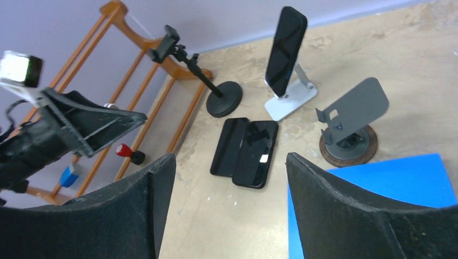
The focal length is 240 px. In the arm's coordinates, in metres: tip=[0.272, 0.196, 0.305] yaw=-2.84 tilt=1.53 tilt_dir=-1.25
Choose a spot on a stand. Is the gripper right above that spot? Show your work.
Stand: pixel (289, 103)
Where the gripper would land: (338, 240)
Offset right in the image ~ -0.028 m
Offset up in the image ~ 0.278 m
Image right, in the arm's axes = (cos(yaw), sin(yaw)) = (cos(-2.84), sin(-2.84)) = (-0.955, -0.297)
Image up, in the arm's axes = (-sin(yaw), cos(yaw)) = (0.297, -0.955)
Move = offset right * image right + offset up * image up = -0.028 * (-0.955, -0.297) + 0.278 * (0.297, -0.955) = (0.109, -0.257) m
Goal = tip + move = (0.272, 0.196) + (0.109, -0.257) = (0.381, -0.061) m
Length of the move = sqrt(0.109**2 + (-0.257)**2) = 0.279 m
Lined up (within 0.02 m)? 0.279 >= 0.02, so no
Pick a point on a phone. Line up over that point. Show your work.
Phone: pixel (285, 48)
Where the gripper would land: (338, 240)
Offset right in the image ~ 0.016 m, ignoring height (the point only appears left of the landing spot because of the viewpoint)
Offset up in the image ~ 0.291 m
Image right, in the arm's axes = (cos(yaw), sin(yaw)) = (cos(-2.84), sin(-2.84)) = (-0.955, -0.297)
Image up, in the arm's axes = (-sin(yaw), cos(yaw)) = (0.297, -0.955)
Move = offset right * image right + offset up * image up = 0.016 * (-0.955, -0.297) + 0.291 * (0.297, -0.955) = (0.071, -0.283) m
Goal = tip + move = (0.272, 0.196) + (0.071, -0.283) = (0.343, -0.087) m
Length of the move = sqrt(0.071**2 + (-0.283)**2) = 0.292 m
Already lined up (within 0.02 m)? 0.292 >= 0.02, so no
